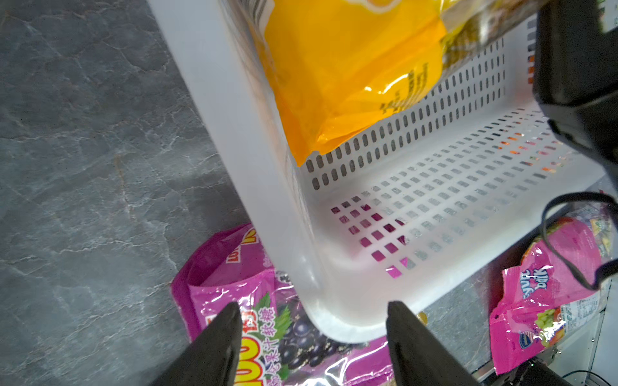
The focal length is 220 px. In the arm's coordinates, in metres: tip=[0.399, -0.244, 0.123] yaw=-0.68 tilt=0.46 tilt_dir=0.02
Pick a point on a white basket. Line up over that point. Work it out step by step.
White basket: pixel (455, 190)
Spot straight below the gripper: (308, 307)
Offset right in the picture ≈ 0.126 m
Offset up in the picture ≈ 0.036 m
Picture right, in the arm's axes = (cos(yaw), sin(yaw)) = (cos(-0.68), sin(-0.68)) = (0.778, -0.629)
Picture up, in the arm's axes = (-sin(yaw), cos(yaw)) = (0.629, 0.778)
Move = offset right × picture right + offset up × picture up = 0.126 × (0.778, -0.629) + 0.036 × (0.629, 0.778) = (0.121, -0.051) m
Target = tip + move = (0.399, -0.244) + (0.121, -0.051) = (0.520, -0.295) m
Distance to move = √(0.121² + (-0.051)²) = 0.131 m
Lined up before moving (within 0.02 m)? 0.131 ≥ 0.02, so no
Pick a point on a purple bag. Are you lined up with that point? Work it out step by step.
Purple bag: pixel (288, 354)
Spot straight below the gripper: (308, 307)
Offset right in the picture ≈ 0.000 m
Offset up in the picture ≈ -0.064 m
Picture right, in the arm's axes = (cos(yaw), sin(yaw)) = (cos(-0.68), sin(-0.68)) = (0.778, -0.629)
Picture up, in the arm's axes = (-sin(yaw), cos(yaw)) = (0.629, 0.778)
Move = offset right × picture right + offset up × picture up = 0.000 × (0.778, -0.629) + (-0.064) × (0.629, 0.778) = (-0.040, -0.050) m
Target = tip + move = (0.399, -0.244) + (-0.040, -0.050) = (0.359, -0.294) m
Distance to move = √((-0.040)² + (-0.050)²) = 0.064 m
Lined up (within 0.02 m)? 0.064 ≥ 0.02, so no
